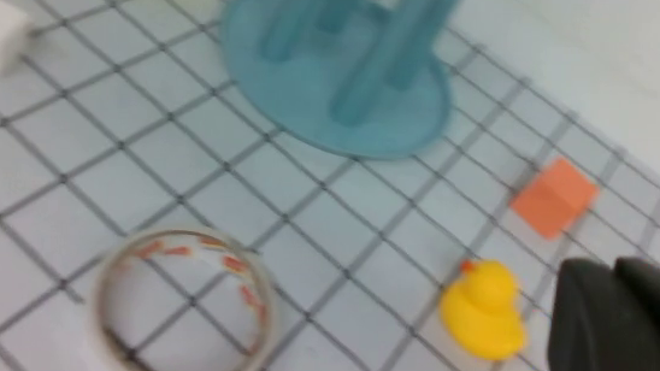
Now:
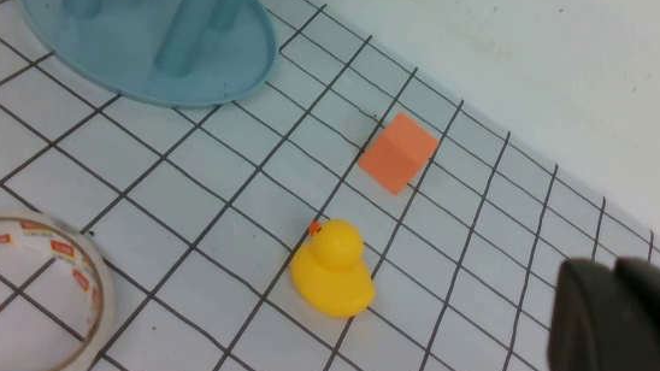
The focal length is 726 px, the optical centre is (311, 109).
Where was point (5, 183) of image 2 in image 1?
[186, 200]
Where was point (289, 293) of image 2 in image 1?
[439, 329]
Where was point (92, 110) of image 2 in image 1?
[265, 141]
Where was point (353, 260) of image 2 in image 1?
[503, 302]
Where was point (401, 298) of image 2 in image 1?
hidden
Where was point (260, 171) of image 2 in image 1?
[414, 207]
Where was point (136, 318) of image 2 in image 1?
[295, 339]
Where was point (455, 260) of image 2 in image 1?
hidden
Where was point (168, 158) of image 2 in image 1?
[327, 187]
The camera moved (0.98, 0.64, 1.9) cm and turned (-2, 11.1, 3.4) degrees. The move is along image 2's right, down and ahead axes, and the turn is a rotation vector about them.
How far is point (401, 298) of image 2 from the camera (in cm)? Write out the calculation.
In image 1: hidden, so can't triangulate
Depth by eye ≈ 43.9 cm
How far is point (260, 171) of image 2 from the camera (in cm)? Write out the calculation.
In image 1: (414, 207)
Lens distortion: small
Corrected for the turn = (414, 207) rotated by (2, -11.1, -3.4) degrees = (277, 178)
Parallax in x = 277 - 260 = 17 px
Pixels from centre = 277 - 311 = -34 px
Depth = (focal length * move right - pixels from centre * move ahead) / parallax = (726 * 0.98 - (-34) * 1.9) / 17 = (711.48 - (-64.6)) / 17 = 776.08 / 17 = 45.7 cm
